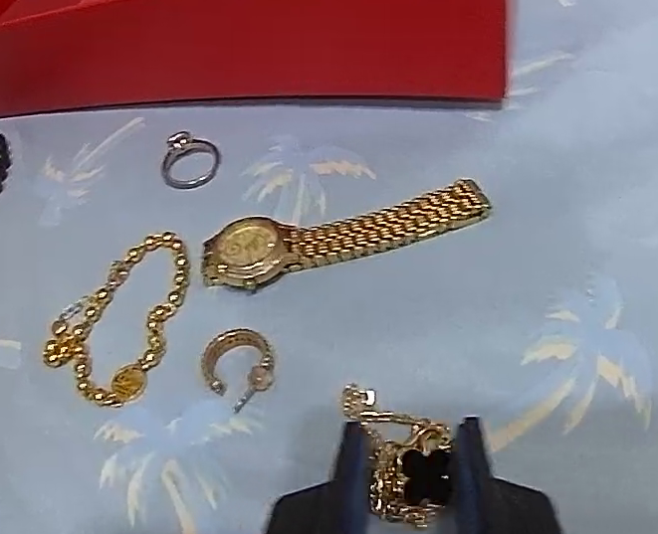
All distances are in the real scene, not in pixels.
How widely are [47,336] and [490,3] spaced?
15.7 centimetres

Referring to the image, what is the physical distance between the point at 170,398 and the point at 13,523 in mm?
53

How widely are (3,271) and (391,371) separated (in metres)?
0.133

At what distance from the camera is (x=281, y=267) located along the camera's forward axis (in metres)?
0.163

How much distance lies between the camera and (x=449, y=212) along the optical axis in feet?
0.551

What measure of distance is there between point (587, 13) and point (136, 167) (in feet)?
0.615

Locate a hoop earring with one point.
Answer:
[238,360]

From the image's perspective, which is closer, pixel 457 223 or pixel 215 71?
pixel 457 223

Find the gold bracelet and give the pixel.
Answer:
(116, 320)

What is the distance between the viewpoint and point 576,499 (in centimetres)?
11.2

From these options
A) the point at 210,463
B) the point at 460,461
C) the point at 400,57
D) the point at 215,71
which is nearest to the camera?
the point at 460,461

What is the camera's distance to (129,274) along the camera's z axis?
0.174 metres

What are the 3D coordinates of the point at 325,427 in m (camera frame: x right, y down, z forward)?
(-0.001, 0.035, 0.134)

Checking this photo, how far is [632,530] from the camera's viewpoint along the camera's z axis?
0.105 m

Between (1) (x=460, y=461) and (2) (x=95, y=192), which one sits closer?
(1) (x=460, y=461)

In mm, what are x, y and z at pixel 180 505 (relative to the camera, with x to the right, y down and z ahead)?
(-34, 52, 126)

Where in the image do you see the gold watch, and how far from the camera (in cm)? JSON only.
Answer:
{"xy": [332, 237], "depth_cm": 16.8}

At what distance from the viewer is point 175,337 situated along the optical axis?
157 millimetres

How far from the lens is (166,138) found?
0.705 ft

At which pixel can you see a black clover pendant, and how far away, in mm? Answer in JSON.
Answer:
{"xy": [416, 470], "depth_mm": 121}

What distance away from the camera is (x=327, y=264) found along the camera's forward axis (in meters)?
0.164
